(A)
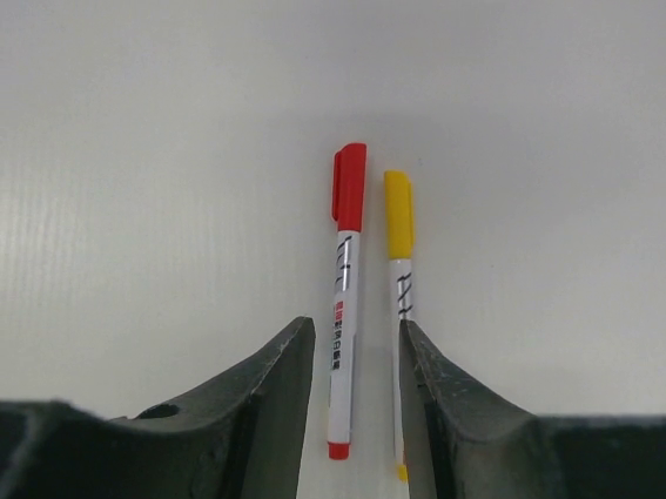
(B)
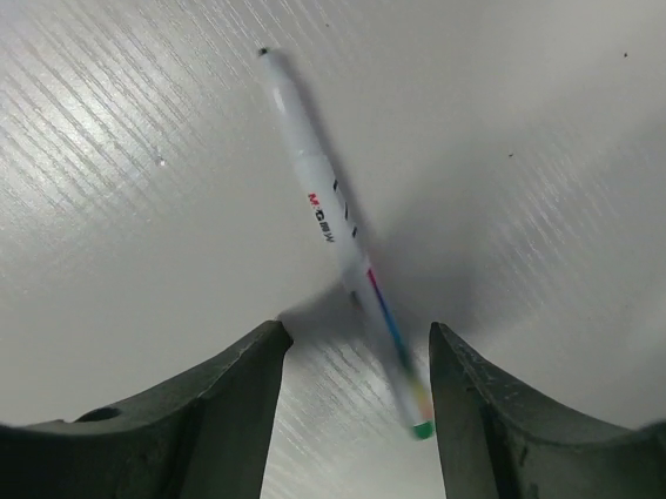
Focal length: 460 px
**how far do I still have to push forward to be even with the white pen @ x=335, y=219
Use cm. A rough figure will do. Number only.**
2

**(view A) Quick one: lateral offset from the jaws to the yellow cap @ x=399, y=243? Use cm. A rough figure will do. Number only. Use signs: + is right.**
1

